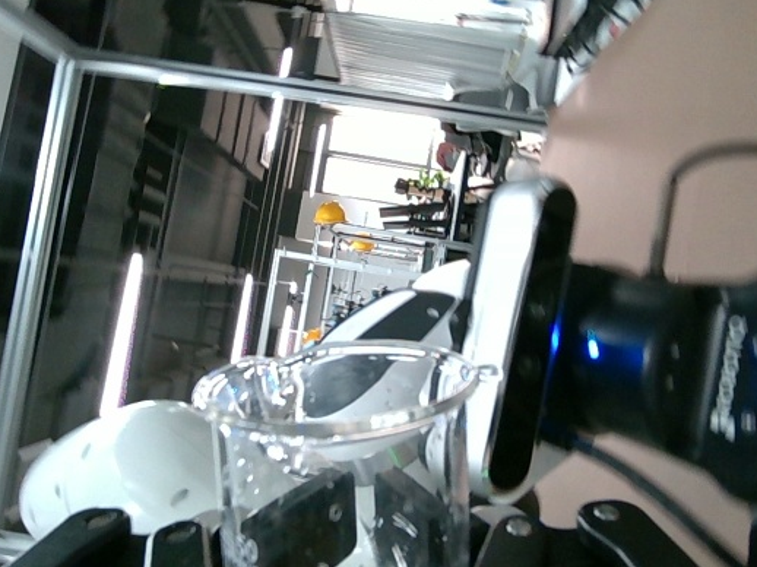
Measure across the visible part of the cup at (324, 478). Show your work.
Real size ≈ 4.5 cm
Edges: (218, 478), (466, 478)
Apparent size = 466 − 218 = 248 px
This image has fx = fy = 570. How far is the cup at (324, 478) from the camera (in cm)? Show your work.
Depth = focal length × real size / apparent size = 570 × 4.5 / 248 = 10.3 cm
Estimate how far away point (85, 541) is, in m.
0.094
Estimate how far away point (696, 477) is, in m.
0.508
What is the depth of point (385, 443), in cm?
9.6
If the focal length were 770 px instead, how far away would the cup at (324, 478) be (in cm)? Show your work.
Depth = focal length × real size / apparent size = 770 × 4.5 / 248 = 14.0 cm
